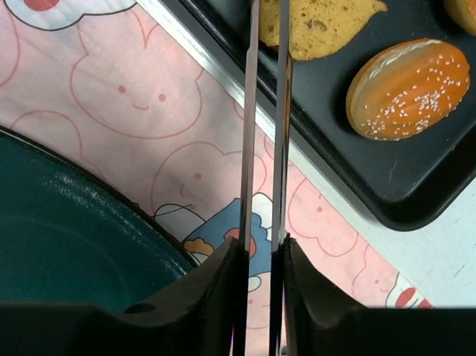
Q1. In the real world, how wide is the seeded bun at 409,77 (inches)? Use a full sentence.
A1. Measured across, the seeded bun at 409,77 comes to 2.1 in.

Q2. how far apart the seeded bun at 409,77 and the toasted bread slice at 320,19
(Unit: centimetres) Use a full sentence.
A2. The seeded bun at 409,77 and the toasted bread slice at 320,19 are 5.9 cm apart.

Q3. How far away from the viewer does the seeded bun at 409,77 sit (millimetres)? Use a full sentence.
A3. From where the picture was taken, the seeded bun at 409,77 is about 194 mm away.

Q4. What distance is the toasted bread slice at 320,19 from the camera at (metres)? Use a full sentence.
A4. The estimated depth of the toasted bread slice at 320,19 from the camera is 0.185 m.

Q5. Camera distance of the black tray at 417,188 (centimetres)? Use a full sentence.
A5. The estimated depth of the black tray at 417,188 from the camera is 26.8 cm.

